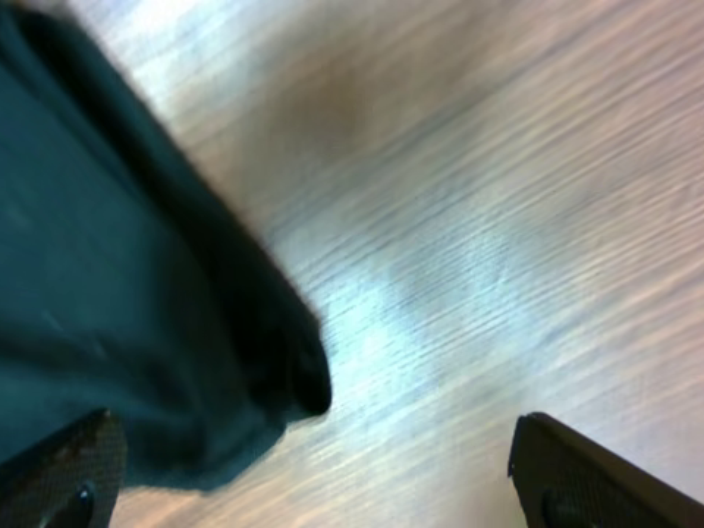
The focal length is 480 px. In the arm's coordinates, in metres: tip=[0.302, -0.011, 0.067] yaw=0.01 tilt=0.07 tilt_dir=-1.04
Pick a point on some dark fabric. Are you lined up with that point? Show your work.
Dark fabric: at (68, 288)
Going straight down, the gripper lands at: (310, 259)
Error right in the picture ≈ -0.086 m
Error up in the picture ≈ -0.011 m
Picture right, in the arm's axes = (cos(yaw), sin(yaw)) = (cos(0.01), sin(0.01)) = (1.000, 0.010)
Picture up, in the arm's axes = (-sin(yaw), cos(yaw)) = (-0.010, 1.000)
Move = error right × picture right + error up × picture up = -0.086 × (1.000, 0.010) + (-0.011) × (-0.010, 1.000) = (-0.086, -0.012) m
New position = tip + move = (0.302, -0.011) + (-0.086, -0.012) = (0.216, -0.023) m
Length of the move = √((-0.086)² + (-0.012)²) = 0.087 m
Lined up (within 0.02 m)? 0.087 ≥ 0.02, so no
